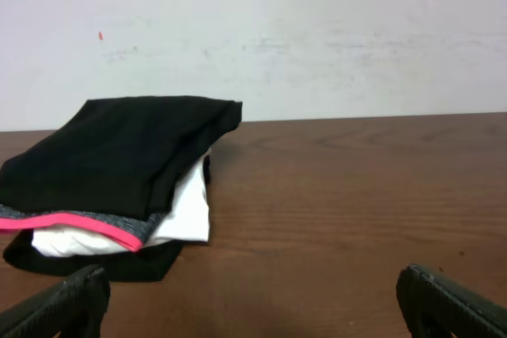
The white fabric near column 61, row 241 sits 0.26 m from the gripper's fingertips.
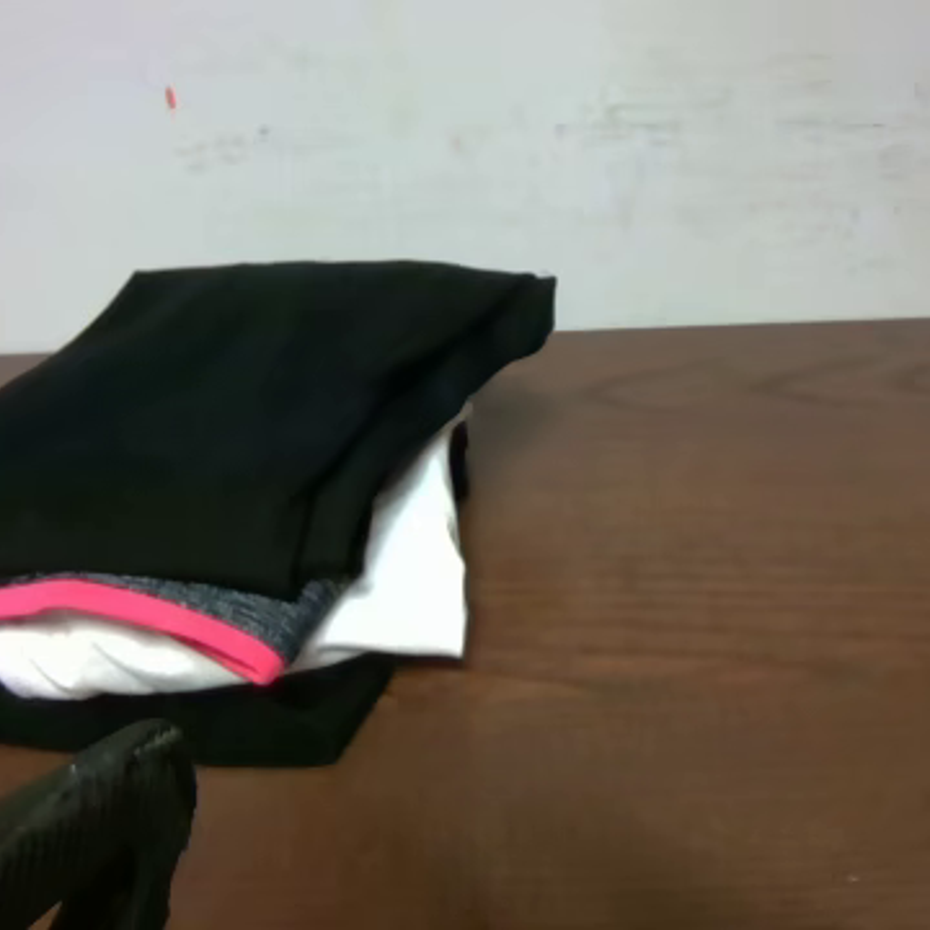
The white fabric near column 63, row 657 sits 0.26 m from the gripper's fingertips.
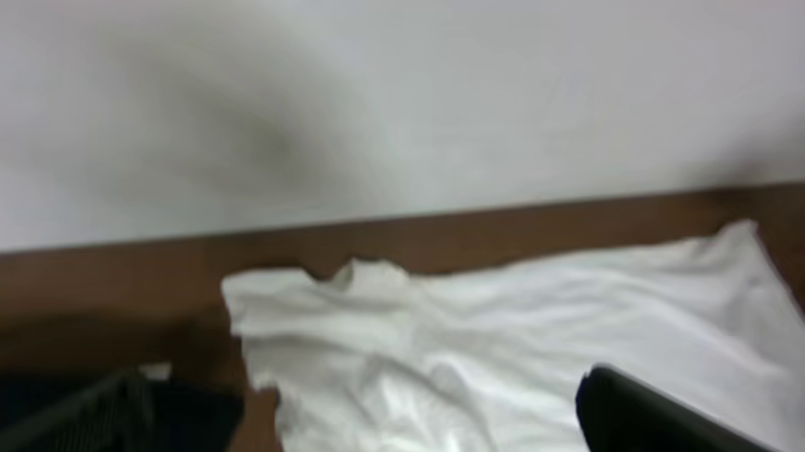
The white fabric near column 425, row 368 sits 0.36 m from the gripper's fingertips.
